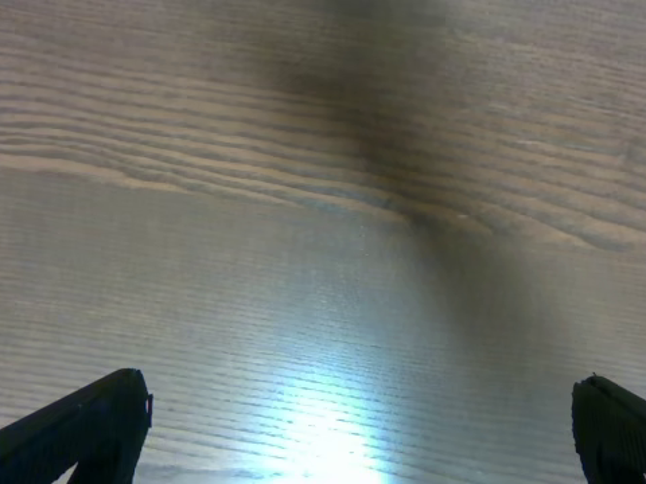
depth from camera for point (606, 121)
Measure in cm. 30.5 centimetres.
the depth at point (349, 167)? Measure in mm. 313 millimetres.
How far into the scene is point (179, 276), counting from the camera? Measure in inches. 12.4 inches.
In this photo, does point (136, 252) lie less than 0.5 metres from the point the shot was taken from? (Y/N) Y.
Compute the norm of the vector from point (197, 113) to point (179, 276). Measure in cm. 11.6 centimetres.
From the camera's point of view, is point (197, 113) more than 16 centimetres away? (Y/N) Y.
